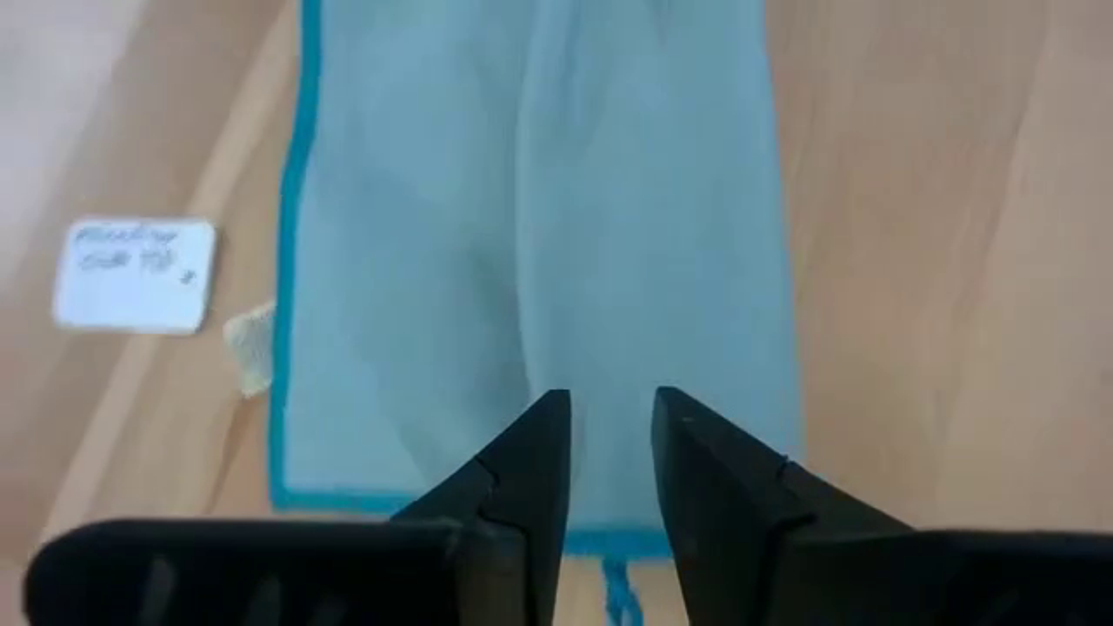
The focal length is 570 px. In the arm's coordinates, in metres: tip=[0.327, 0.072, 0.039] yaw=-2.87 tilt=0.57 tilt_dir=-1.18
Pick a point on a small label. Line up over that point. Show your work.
Small label: at (134, 275)
Going straight down, the gripper lands at: (612, 425)
Error right in the image ≈ -0.149 m
Error up in the image ≈ 0.047 m
Image right, in the arm's axes = (cos(yaw), sin(yaw)) = (cos(-2.87), sin(-2.87)) = (-0.963, -0.268)
Image up, in the arm's axes = (-sin(yaw), cos(yaw)) = (0.268, -0.963)
Move = error right × image right + error up × image up = -0.149 × (-0.963, -0.268) + 0.047 × (0.268, -0.963) = (0.156, -0.005) m
Target = tip + move = (0.327, 0.072) + (0.156, -0.005) = (0.483, 0.067) m
Length of the move = √(0.156² + (-0.005)²) = 0.156 m
Lined up before the move (within 0.02 m)? 0.156 ≥ 0.02, so no
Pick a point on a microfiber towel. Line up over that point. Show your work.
Microfiber towel: at (541, 244)
Going straight down, the gripper lands at: (612, 425)
Error right in the image ≈ -0.020 m
Error up in the image ≈ 0.051 m
Image right, in the arm's axes = (cos(yaw), sin(yaw)) = (cos(-2.87), sin(-2.87)) = (-0.963, -0.268)
Image up, in the arm's axes = (-sin(yaw), cos(yaw)) = (0.268, -0.963)
Move = error right × image right + error up × image up = -0.020 × (-0.963, -0.268) + 0.051 × (0.268, -0.963) = (0.033, -0.044) m
Target = tip + move = (0.327, 0.072) + (0.033, -0.044) = (0.360, 0.028) m
Length of the move = √(0.033² + (-0.044)²) = 0.055 m
Lined up before the move (within 0.02 m)? 0.055 ≥ 0.02, so no
